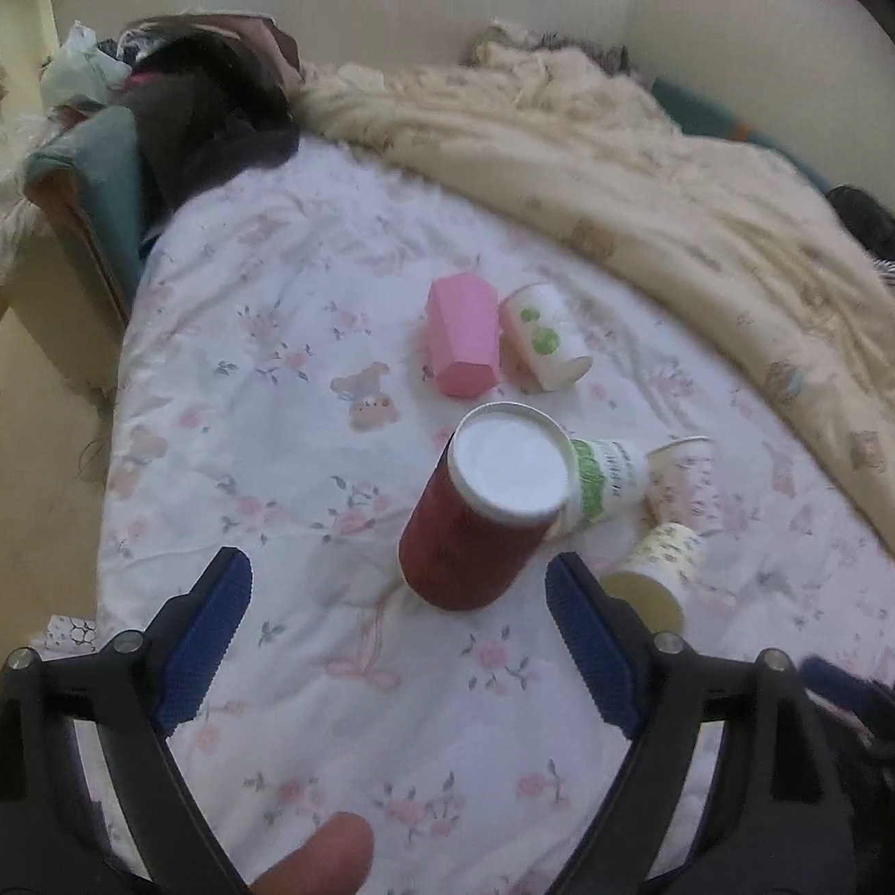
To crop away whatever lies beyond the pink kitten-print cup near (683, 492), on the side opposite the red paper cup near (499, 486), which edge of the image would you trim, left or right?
Right
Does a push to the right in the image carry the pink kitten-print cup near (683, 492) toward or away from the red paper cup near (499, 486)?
Away from
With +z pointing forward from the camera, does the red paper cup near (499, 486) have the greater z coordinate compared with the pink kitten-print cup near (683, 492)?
No
